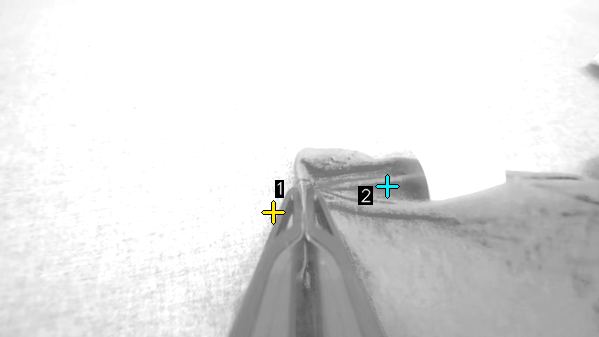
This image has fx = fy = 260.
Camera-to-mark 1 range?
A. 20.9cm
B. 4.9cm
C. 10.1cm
C
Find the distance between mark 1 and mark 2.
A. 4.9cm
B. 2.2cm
A
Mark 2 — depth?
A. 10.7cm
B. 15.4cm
A
